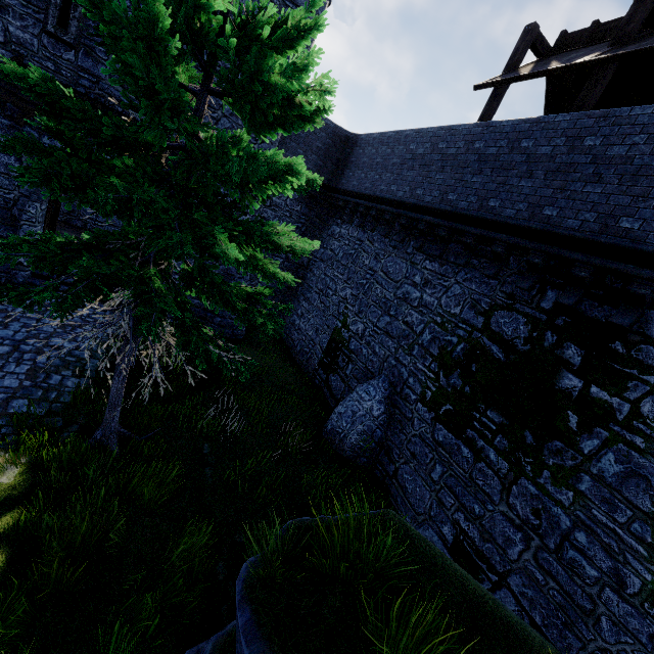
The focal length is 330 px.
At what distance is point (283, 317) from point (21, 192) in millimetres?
11459

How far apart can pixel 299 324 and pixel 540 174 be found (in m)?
11.7

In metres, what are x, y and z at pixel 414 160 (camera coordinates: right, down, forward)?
(3.04, -5.77, 11.36)

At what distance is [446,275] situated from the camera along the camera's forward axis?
971 centimetres

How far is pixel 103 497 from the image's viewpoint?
5.66 metres

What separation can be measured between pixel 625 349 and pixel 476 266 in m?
3.87

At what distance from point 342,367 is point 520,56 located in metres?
11.5

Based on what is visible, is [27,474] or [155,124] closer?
[155,124]

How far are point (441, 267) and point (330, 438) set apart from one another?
641 centimetres

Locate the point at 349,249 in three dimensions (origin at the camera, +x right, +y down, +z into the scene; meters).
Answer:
(1.02, -3.41, 14.45)

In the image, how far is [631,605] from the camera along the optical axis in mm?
5180

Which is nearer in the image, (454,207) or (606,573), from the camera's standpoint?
(606,573)

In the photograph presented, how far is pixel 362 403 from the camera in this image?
1031cm

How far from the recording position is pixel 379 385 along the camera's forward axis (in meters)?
10.5

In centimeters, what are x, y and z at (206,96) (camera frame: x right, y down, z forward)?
(-173, -332, 471)

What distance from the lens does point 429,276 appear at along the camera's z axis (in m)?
10.2

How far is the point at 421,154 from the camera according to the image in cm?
1112

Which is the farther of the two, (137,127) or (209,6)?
(137,127)

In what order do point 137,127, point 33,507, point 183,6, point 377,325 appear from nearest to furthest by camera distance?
point 183,6 → point 137,127 → point 33,507 → point 377,325

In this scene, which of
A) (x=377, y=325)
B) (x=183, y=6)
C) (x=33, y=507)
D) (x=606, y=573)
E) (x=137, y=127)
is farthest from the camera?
(x=377, y=325)

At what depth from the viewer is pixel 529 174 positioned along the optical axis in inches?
304

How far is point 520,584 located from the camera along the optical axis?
6.45 meters

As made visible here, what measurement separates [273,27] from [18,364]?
28.6 ft
